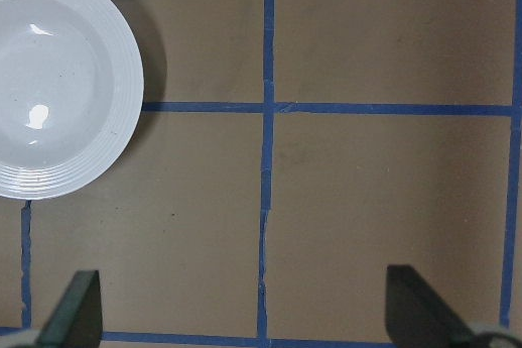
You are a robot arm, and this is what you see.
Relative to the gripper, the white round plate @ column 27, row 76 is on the left.
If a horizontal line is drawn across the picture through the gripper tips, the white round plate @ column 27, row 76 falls above it.
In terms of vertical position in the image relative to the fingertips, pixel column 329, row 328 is further down.
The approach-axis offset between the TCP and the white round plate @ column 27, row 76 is 12.4 inches.
